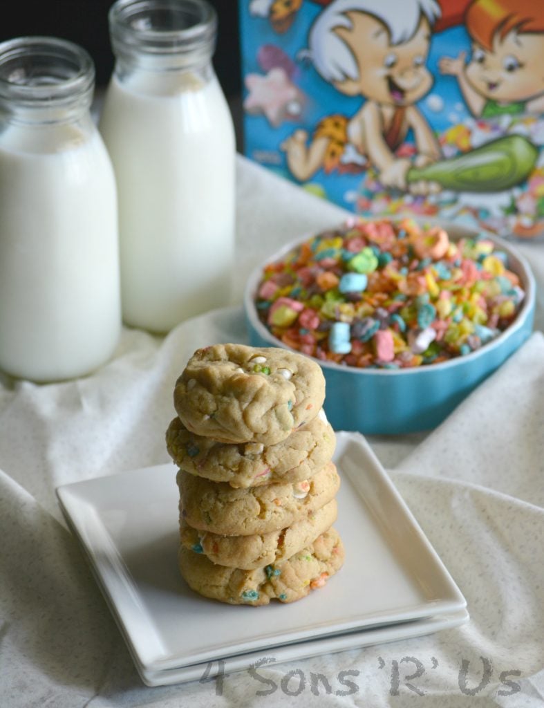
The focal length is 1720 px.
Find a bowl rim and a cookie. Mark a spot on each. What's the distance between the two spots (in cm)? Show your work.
Bowl rim: at (417, 370), depth ≈ 79.2 cm
Cookie: at (252, 455), depth ≈ 64.5 cm
Gap across the image ≈ 8.0 cm
Depth gap = 79.2 − 64.5 = 14.7 cm
Straight-line distance = √(gap across the image² + depth gap²) = √(8.0² + 14.7²) = 16.7 cm
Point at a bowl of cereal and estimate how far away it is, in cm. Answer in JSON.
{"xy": [395, 316], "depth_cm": 80.5}
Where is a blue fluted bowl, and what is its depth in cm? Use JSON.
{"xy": [405, 385], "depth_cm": 79.7}
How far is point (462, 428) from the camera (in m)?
0.793
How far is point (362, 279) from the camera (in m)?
0.818
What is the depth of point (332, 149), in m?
0.967
